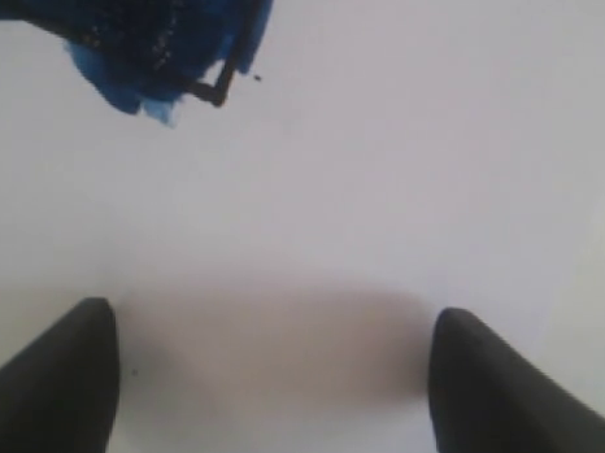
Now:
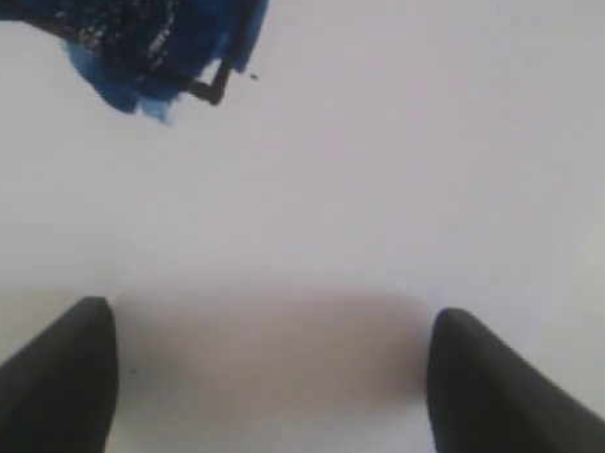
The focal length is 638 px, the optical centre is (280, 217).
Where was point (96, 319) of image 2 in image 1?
on the gripper
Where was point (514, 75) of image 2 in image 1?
[549, 58]
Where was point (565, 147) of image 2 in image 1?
[595, 132]
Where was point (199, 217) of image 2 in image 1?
[228, 186]
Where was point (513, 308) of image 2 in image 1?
[535, 290]
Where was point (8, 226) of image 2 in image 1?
[39, 186]
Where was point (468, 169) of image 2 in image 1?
[497, 150]
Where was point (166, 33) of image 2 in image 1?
moved
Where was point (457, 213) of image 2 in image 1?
[485, 193]
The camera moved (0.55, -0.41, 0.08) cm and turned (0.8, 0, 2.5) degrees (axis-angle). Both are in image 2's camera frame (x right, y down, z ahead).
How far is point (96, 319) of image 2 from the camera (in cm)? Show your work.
Same point in image 1: it moves with the camera, so can't triangulate
Depth by eye ≈ 10.7 cm
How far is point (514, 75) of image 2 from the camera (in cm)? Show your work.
Same point in image 1: (549, 58)
Lens distortion: small
With the camera's turn undone = (549, 58) rotated by (-0.8, 0, -2.5) degrees = (541, 56)
Shift in x = 541 - 514 = 27 px
Pixels from centre = 541 - 280 = 261 px
Depth = (focal length × move right - pixels from centre × move ahead) / shift = (638 × 0.55 - 261 × 0.08) / 27 = (350.9 - 20.88) / 27 = 330.02 / 27 = 12.2 cm
